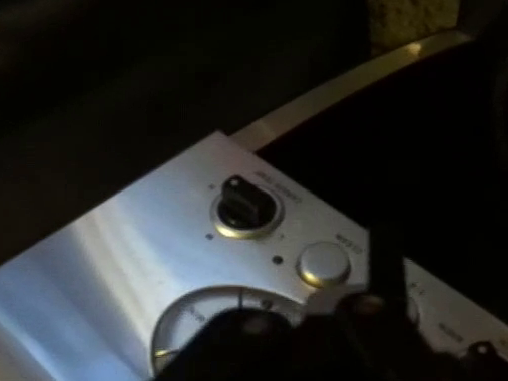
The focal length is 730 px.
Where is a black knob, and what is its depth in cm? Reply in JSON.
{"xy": [246, 206], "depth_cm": 22.0}
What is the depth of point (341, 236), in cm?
21.8
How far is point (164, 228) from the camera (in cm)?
21.8
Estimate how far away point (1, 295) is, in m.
0.20
